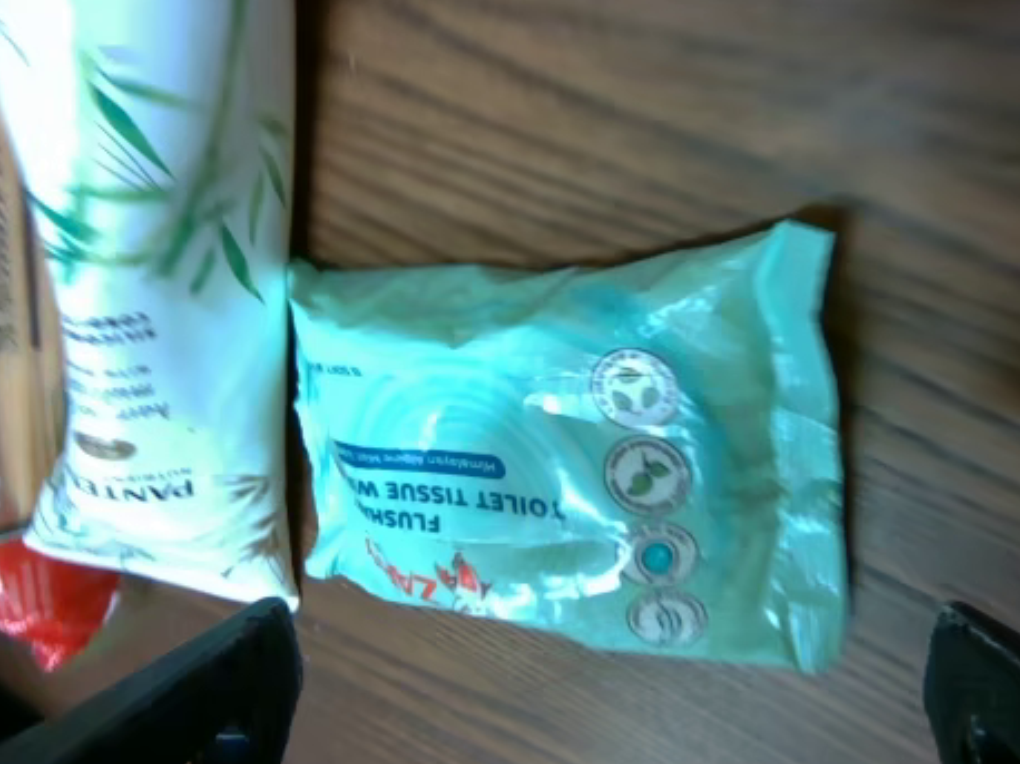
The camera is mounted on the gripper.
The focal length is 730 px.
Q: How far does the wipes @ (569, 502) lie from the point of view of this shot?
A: 126 millimeters
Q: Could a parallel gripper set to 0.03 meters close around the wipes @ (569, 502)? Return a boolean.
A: False
